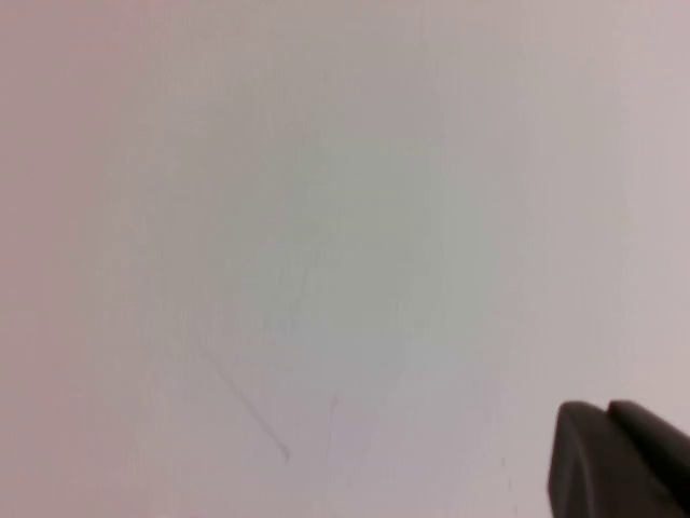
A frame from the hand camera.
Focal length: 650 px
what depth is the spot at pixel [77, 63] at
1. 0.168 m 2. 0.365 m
2.
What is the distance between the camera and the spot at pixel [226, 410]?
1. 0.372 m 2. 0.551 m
1.
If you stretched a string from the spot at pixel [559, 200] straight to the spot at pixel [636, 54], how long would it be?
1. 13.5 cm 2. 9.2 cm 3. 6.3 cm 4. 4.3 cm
2.
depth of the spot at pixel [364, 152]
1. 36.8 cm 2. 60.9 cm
1.
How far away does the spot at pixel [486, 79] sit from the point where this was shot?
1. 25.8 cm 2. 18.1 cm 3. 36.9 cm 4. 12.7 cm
3.
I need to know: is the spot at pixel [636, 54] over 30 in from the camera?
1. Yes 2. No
2.
